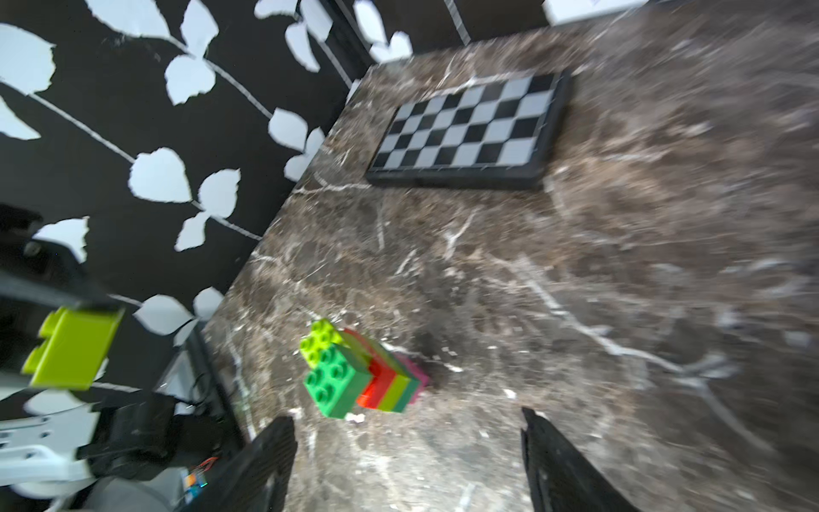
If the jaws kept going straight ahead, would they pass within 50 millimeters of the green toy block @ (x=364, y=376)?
No

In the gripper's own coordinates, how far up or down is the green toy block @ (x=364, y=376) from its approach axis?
Down: 54 millimeters

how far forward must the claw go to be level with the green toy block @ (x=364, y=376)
71 millimeters

